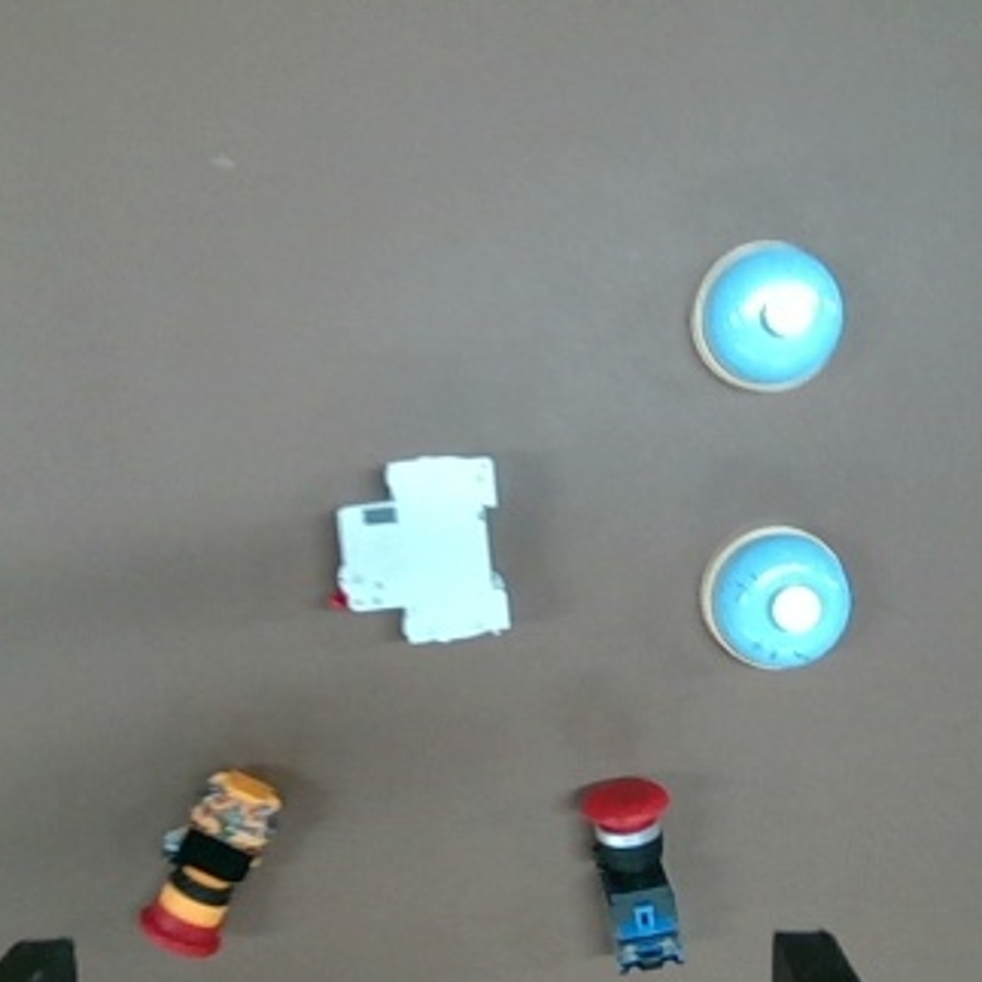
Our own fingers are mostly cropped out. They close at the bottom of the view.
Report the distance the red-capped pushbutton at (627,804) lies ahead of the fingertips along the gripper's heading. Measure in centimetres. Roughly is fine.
Estimated 34 centimetres.
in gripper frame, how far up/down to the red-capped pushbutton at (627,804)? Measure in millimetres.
Move the gripper 101 millimetres down.
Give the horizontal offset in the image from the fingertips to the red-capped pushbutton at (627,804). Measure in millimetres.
Approximately 69 millimetres right.
